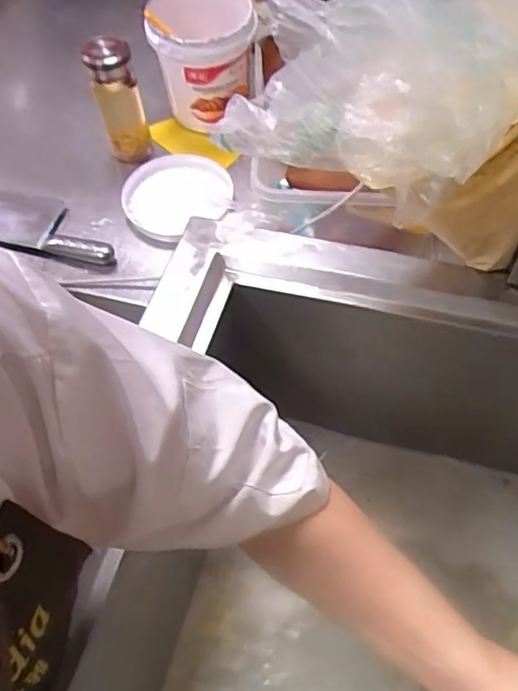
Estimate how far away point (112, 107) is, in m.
0.95
